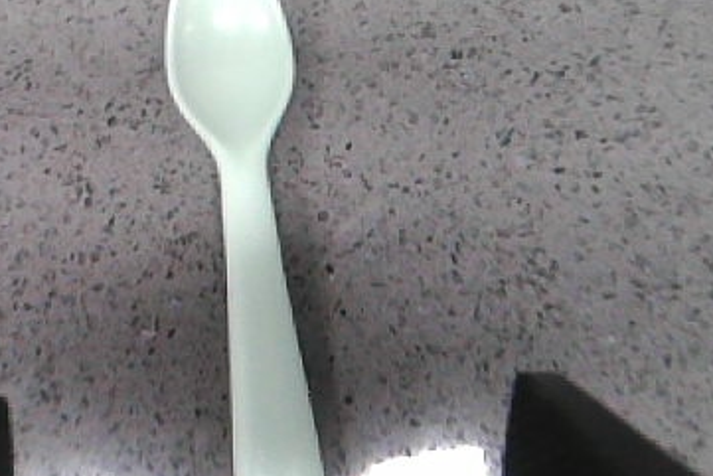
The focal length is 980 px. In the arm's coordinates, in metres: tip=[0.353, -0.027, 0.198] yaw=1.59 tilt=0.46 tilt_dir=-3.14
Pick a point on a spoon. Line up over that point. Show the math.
Spoon: pixel (247, 247)
Where the gripper would land: (238, 368)
Gap right in the picture ≈ 0.003 m
Gap up in the picture ≈ 0.030 m
Picture right, in the arm's axes = (cos(yaw), sin(yaw)) = (cos(1.59), sin(1.59)) = (-0.019, 1.000)
Picture up, in the arm's axes = (-sin(yaw), cos(yaw)) = (-1.000, -0.019)
Move = gap right * picture right + gap up * picture up = 0.003 * (-0.019, 1.000) + 0.030 * (-1.000, -0.019) = (-0.030, 0.002) m
Goal = tip + move = (0.353, -0.027) + (-0.030, 0.002) = (0.323, -0.025) m
Distance to move = sqrt((-0.030)^2 + 0.002^2) = 0.030 m
Lined up before the move (within 0.02 m)? 0.030 >= 0.02, so no
